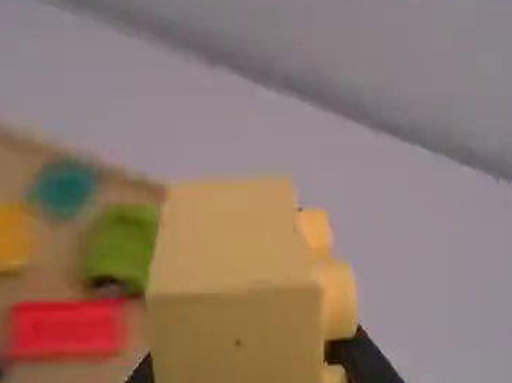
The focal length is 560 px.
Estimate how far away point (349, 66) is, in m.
0.54
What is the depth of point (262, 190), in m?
0.09
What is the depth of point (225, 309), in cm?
6.3
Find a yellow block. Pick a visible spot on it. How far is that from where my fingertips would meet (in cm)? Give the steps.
Where the fingertips would meet: pixel (262, 350), depth ≈ 9.5 cm
Yellow block: pixel (236, 329), depth ≈ 6.4 cm
Ahead = object depth − fingertip depth = 6.4 − 9.5 = -3.1 cm
Right of the fingertips ≈ -0.3 cm
Down from the fingertips ≈ -1.4 cm
Straight-line distance = √(ahead² + right² + down²) = √((-3.1)² + (-0.3)² + (-1.4)²) = 3.4 cm
